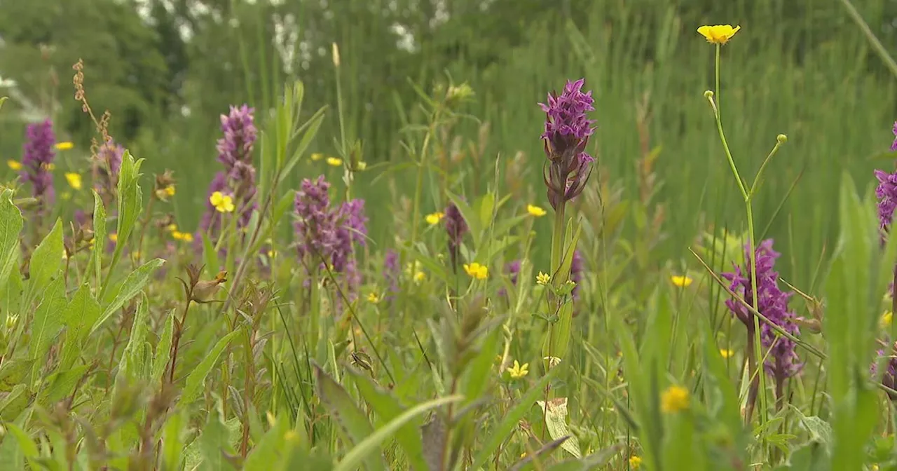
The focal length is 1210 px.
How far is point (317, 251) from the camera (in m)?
0.944
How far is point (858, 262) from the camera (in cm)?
43.6
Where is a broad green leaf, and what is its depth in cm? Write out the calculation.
Position in the image: (47, 323)
Edges: (31, 383), (61, 276)
Apparent size = √((61 − 31)² + (383 − 276)²) = 111 px
Physical size ≈ 5.9 cm
Depth = focal length × physical size ÷ apparent size = 1210 × 5.9 ÷ 111 = 64.3 cm
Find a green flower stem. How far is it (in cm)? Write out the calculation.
Position in the image: (751, 240)
Edges: (718, 44), (764, 420)
Apparent size = √((764 − 718)² + (420 − 44)²) = 379 px
Physical size ≈ 19.5 cm
Depth = focal length × physical size ÷ apparent size = 1210 × 19.5 ÷ 379 = 62.3 cm
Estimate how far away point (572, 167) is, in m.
0.689
